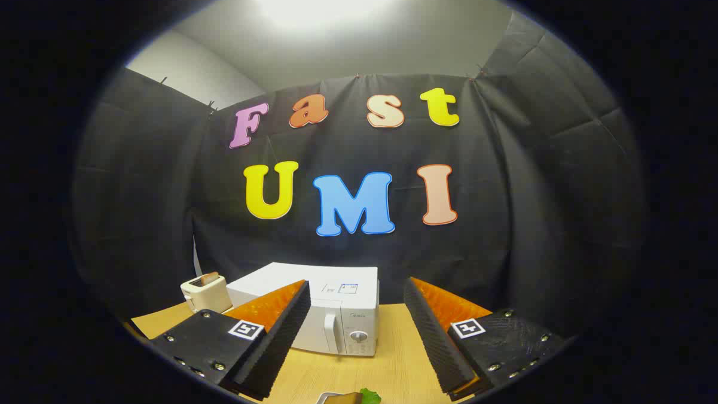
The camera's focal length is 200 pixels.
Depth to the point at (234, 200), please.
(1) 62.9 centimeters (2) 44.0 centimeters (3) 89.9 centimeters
3
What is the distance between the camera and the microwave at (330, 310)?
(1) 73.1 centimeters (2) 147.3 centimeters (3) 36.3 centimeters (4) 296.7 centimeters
3
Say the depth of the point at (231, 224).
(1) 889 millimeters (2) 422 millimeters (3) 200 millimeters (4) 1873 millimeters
1
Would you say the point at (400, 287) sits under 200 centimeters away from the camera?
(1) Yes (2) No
1
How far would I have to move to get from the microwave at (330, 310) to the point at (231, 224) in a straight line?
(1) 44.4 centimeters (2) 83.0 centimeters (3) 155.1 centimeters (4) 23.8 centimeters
2
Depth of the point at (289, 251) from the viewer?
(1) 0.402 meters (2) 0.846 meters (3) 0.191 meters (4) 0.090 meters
2
